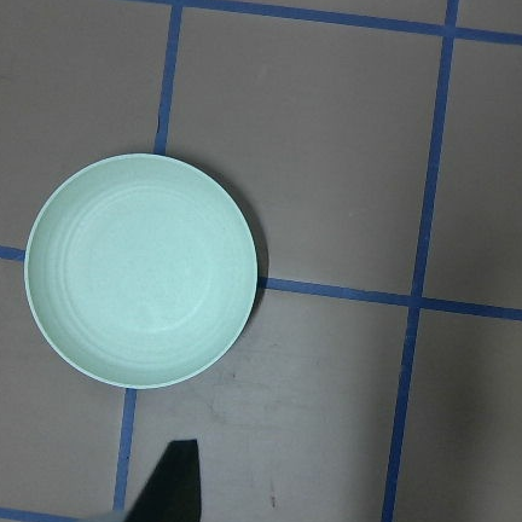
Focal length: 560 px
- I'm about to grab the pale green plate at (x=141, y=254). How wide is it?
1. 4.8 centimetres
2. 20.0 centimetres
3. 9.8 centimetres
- 2.
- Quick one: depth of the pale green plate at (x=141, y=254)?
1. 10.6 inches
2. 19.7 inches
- 2.
